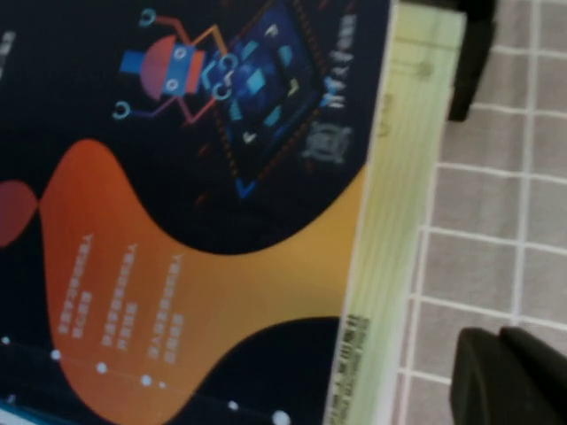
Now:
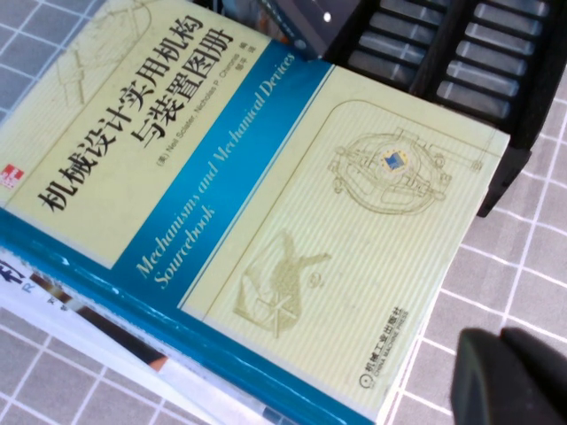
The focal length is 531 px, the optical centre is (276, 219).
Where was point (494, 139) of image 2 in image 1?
[442, 25]
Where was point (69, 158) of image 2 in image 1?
out of view
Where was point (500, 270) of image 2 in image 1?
[500, 186]
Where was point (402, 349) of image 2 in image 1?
[372, 376]
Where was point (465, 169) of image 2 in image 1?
[409, 79]
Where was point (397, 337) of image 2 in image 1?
[360, 362]
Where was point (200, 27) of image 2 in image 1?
out of view
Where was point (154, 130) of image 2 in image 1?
out of view
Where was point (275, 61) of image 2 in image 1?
out of view
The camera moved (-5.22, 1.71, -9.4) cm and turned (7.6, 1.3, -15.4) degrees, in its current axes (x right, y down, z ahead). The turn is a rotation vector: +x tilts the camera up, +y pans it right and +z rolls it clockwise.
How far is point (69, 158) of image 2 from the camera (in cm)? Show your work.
Same point in image 1: out of view, so can't triangulate
Depth ~ 31.4 cm
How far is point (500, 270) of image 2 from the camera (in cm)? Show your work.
Same point in image 1: (500, 186)
Lens distortion: small
Corrected for the turn = (500, 186) rotated by (-7.6, -1.3, 15.4) degrees = (479, 315)
Shift in y = 315 - 270 = 45 px
Pixels from centre = 315 - 219 = 96 px
Depth = (focal length * move down - pixels from centre * move ahead) / shift = (531 * 1.71 - 96 * (-9.4)) / 45 = (908.01 - (-902.4)) / 45 = 1810.41 / 45 = 40.2 cm
